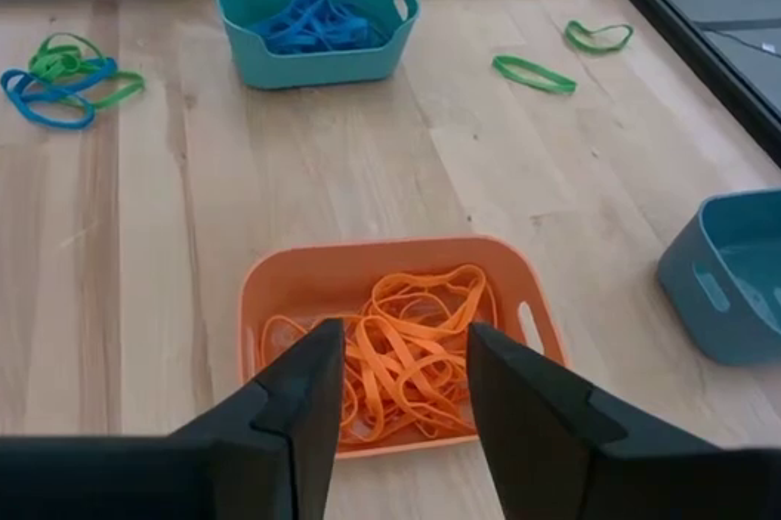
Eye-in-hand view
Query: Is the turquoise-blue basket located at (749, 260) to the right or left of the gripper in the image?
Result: Right.
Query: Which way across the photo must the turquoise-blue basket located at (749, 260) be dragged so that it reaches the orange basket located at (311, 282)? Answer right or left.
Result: Left.
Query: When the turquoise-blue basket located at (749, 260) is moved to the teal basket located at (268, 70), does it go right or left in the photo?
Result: Left.
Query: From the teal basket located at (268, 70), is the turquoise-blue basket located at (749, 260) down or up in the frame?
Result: Down.
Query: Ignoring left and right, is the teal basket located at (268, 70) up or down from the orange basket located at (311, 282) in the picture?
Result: Up.
